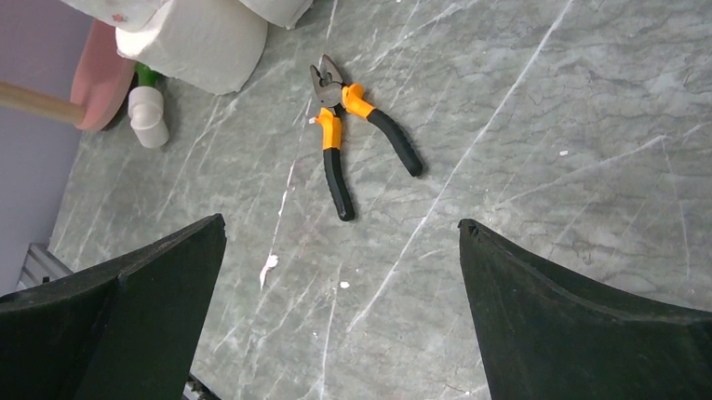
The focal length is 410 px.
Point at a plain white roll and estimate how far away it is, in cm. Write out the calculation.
Location: (200, 41)
Opposite edges: (160, 9), (244, 82)
Size in the image = √((244 − 160)² + (82 − 9)²) = 111 px
True size ≈ 10.2 cm
Distance from the camera = focal length × true size / size in the image = 410 × 10.2 / 111 = 37.7 cm
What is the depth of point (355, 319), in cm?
28.7
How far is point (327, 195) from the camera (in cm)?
32.6
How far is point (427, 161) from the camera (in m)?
0.279
